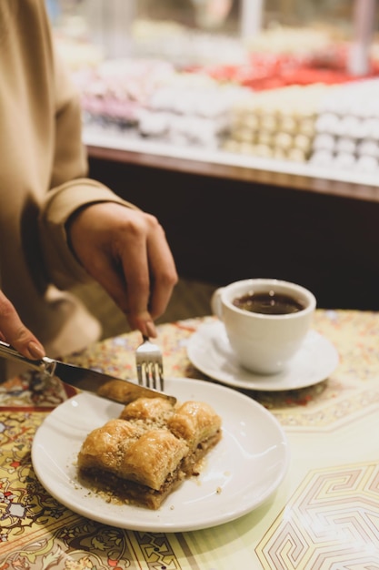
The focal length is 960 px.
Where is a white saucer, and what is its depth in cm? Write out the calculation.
Pixel: (231, 371)
Opposite edges: (187, 351), (334, 368)
Size in pixels = sqrt((334 - 187)**2 + (368 - 351)**2) = 148 px
Physical size ~ 14.1 cm
Distance from the camera = focal length * physical size / size in pixels = 960 * 14.1 / 148 = 91.5 cm
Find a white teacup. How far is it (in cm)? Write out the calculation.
Pixel: (262, 328)
Opposite edges: (217, 289), (299, 348)
Size in pixels = sqrt((299 - 217)**2 + (348 - 289)**2) = 101 px
Physical size ~ 9.3 cm
Distance from the camera = focal length * physical size / size in pixels = 960 * 9.3 / 101 = 88.4 cm
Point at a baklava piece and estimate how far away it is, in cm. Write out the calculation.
Pixel: (149, 449)
Opposite edges: (85, 476), (220, 418)
Size in pixels = sqrt((220 - 85)**2 + (476 - 418)**2) = 147 px
Physical size ~ 11.2 cm
Distance from the camera = focal length * physical size / size in pixels = 960 * 11.2 / 147 = 73.1 cm
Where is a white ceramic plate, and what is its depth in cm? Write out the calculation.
Pixel: (197, 496)
Opposite edges: (34, 462), (286, 462)
Size in pixels = 286 - 34 = 252 px
Physical size ~ 19.7 cm
Distance from the camera = focal length * physical size / size in pixels = 960 * 19.7 / 252 = 75.0 cm
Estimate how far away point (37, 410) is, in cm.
83.8
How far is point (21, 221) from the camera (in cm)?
105.4
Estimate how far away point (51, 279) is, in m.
1.113
